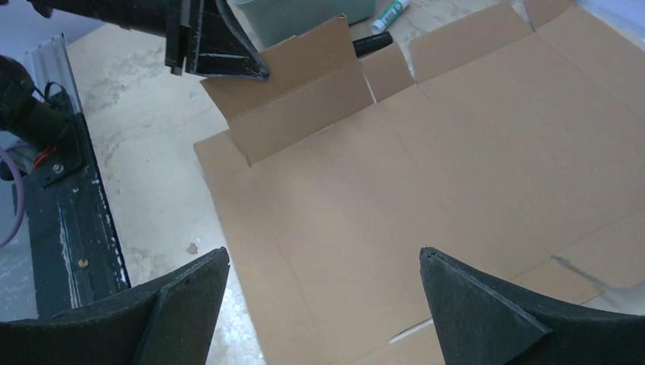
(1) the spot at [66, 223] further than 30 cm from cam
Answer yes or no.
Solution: Yes
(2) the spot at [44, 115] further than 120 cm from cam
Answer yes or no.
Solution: No
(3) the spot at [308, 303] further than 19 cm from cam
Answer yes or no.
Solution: Yes
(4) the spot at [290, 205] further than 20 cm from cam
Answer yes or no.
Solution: Yes
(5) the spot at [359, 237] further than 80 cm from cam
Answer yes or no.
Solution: No
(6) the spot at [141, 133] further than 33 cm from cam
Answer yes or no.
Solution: Yes
